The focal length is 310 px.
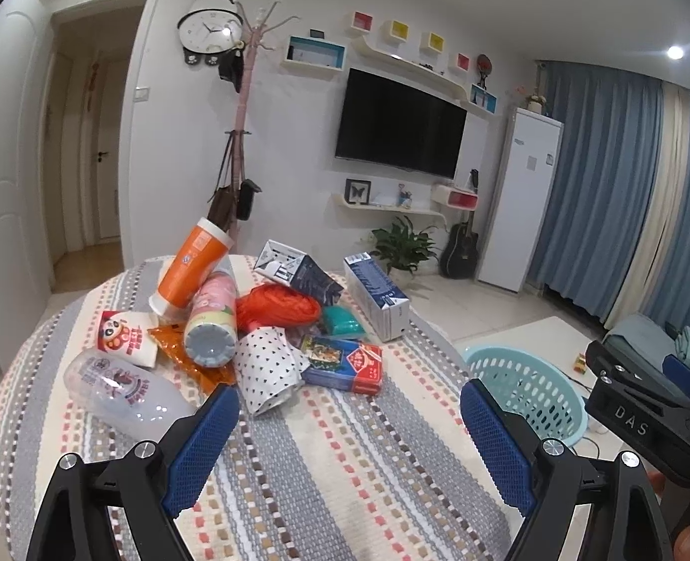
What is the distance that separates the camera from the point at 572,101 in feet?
6.456

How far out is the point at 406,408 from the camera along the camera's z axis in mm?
277

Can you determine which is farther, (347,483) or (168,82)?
(168,82)

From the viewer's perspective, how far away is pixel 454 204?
7.588ft

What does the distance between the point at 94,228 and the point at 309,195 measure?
2430 millimetres

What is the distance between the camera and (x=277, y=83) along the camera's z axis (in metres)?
1.536

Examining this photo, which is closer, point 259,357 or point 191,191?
point 259,357

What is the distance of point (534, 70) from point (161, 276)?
3708mm

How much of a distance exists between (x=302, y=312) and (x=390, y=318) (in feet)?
0.344

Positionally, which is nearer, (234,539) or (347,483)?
(234,539)

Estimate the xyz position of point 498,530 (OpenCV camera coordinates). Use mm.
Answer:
(119, 192, 155)

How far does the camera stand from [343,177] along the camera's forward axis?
1982 millimetres

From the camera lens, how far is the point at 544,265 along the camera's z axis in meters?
2.518

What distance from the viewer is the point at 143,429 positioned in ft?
0.567

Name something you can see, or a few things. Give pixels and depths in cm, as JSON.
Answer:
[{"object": "pink can", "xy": [212, 323], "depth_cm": 24.4}, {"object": "striped cloth", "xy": [331, 477], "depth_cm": 20.0}, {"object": "blue carton", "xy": [376, 295], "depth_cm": 36.1}, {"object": "polka-dot wrapper", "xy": [271, 367], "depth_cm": 25.4}, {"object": "red-blue box", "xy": [344, 365], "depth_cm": 29.3}, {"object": "coat rack", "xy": [236, 138], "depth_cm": 138.3}]

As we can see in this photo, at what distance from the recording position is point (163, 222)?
5.206ft

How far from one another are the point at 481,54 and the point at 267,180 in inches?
84.58

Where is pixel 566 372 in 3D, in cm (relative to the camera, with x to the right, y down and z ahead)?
(83.1, 33.1, 89.4)
